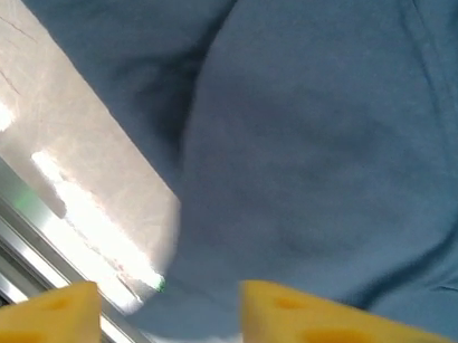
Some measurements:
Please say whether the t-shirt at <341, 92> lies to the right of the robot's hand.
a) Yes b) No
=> a) Yes
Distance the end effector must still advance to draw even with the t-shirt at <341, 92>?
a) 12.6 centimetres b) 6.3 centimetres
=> a) 12.6 centimetres
